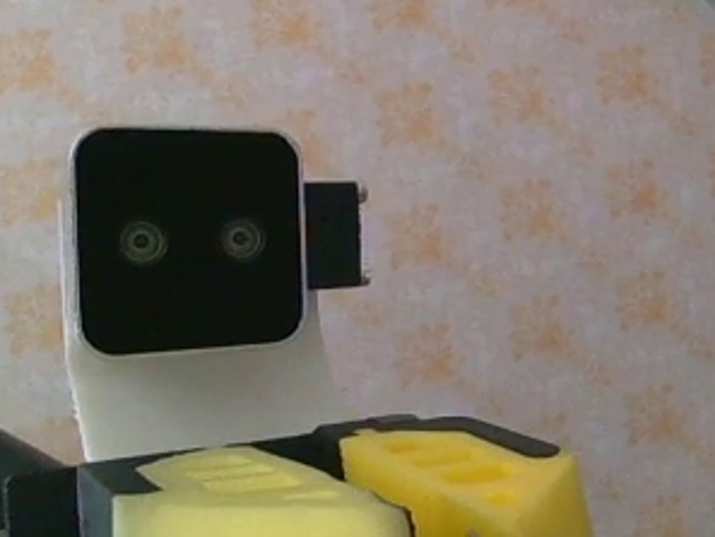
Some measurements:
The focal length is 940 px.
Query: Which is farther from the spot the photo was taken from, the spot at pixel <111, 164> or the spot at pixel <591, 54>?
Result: the spot at pixel <591, 54>
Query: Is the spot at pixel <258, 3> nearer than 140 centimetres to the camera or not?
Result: yes
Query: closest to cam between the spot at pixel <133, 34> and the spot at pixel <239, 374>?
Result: the spot at pixel <239, 374>
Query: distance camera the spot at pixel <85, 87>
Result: around 71.6 centimetres
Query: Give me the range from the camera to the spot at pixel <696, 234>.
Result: around 76.5 centimetres
